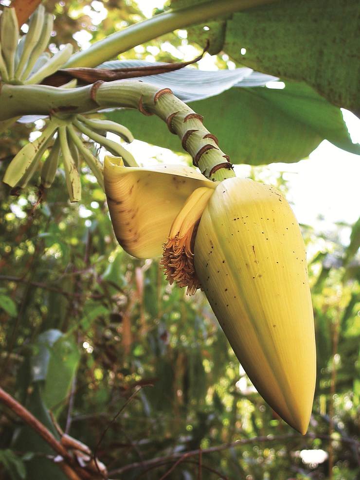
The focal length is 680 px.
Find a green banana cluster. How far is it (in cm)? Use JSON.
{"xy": [66, 152], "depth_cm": 58.0}
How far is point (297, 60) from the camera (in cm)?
70.1
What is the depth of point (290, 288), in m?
0.444
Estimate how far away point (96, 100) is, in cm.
51.2
